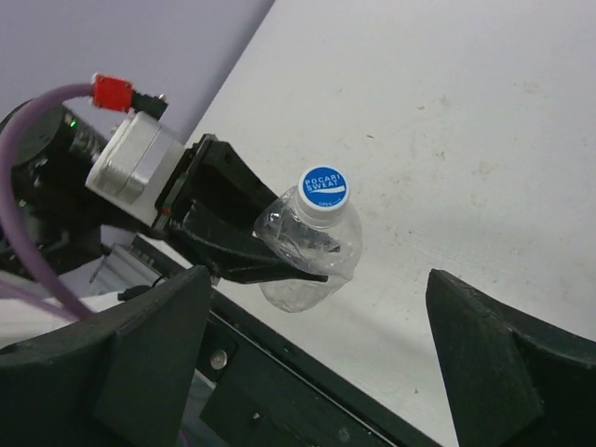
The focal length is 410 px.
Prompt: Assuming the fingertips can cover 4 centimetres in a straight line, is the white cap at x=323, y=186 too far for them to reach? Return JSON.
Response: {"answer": true}

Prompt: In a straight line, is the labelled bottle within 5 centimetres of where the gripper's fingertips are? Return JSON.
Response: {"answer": false}

